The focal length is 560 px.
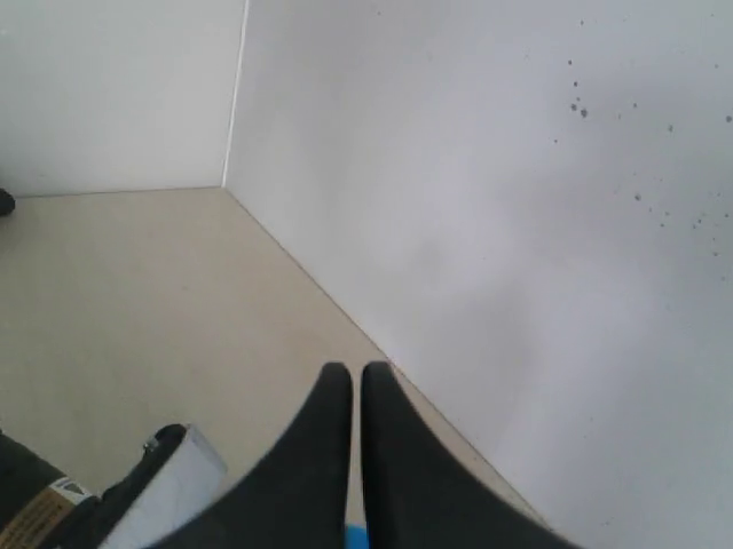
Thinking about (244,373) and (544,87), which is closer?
(544,87)

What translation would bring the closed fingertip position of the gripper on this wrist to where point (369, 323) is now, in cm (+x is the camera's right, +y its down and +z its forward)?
(0.6, 5.0, 51.1)

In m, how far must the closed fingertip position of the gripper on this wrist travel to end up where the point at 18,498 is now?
0.203

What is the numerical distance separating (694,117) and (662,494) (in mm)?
255

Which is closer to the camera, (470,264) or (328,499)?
(328,499)

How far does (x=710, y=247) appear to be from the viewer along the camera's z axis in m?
0.341

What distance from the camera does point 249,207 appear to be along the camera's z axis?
2.685ft

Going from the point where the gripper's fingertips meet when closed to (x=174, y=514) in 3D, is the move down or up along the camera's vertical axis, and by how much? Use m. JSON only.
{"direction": "down", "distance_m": 0.064}

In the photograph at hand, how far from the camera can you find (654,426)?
1.280 ft

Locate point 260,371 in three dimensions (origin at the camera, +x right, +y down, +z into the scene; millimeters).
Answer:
(-103, 121, 562)

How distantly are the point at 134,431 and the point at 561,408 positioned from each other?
0.344 meters

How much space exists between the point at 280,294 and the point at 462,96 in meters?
0.335

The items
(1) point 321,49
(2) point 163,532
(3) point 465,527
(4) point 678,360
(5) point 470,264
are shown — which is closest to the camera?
(3) point 465,527

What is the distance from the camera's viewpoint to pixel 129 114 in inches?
28.75

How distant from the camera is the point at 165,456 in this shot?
0.217 m

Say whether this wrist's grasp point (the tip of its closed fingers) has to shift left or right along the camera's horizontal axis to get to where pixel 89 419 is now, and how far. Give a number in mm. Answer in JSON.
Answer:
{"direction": "left", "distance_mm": 222}

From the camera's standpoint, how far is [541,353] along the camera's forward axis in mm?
453

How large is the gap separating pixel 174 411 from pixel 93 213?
1.205 feet

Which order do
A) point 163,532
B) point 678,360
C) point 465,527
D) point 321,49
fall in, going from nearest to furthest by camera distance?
point 465,527, point 163,532, point 678,360, point 321,49

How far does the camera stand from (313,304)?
2.239 ft

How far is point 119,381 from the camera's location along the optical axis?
0.505 metres

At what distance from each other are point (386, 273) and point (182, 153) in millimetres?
395

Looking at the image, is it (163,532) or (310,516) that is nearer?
(310,516)

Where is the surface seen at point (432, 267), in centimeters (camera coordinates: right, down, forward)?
(6.4, 1.6, 53.3)

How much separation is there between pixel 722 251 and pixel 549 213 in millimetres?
117

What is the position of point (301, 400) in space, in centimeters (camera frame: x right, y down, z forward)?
(-6.0, 14.3, 53.7)

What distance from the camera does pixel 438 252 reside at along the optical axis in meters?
0.524
